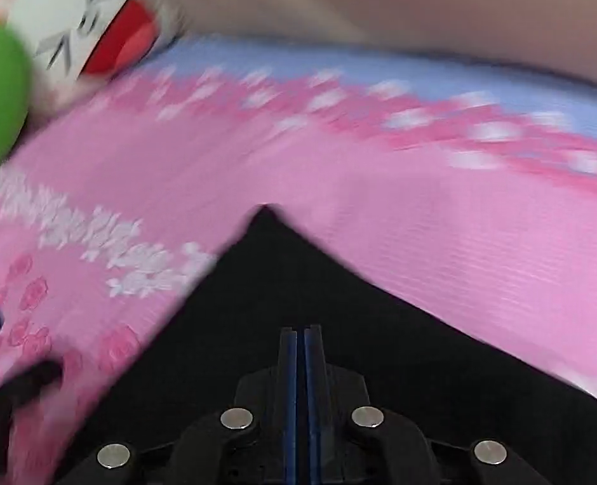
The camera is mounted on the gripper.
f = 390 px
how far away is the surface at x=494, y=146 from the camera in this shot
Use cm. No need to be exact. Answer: 32
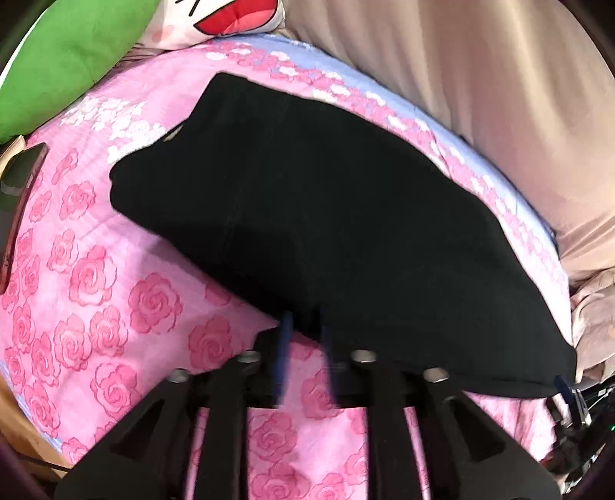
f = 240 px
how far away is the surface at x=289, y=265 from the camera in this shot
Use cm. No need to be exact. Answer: 13
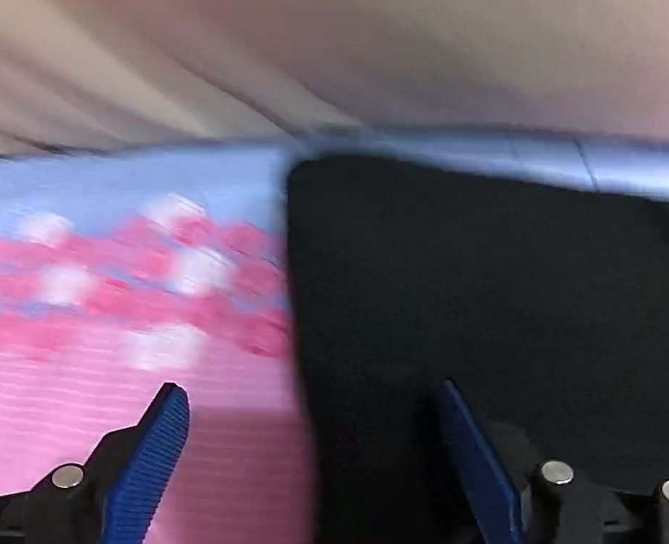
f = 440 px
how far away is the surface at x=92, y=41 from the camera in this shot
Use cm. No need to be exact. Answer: 25
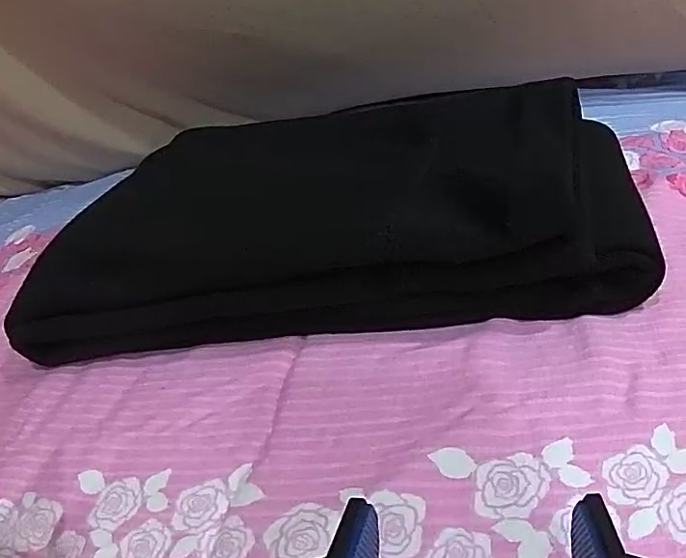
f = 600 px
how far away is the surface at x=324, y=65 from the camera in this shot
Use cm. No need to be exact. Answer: 44
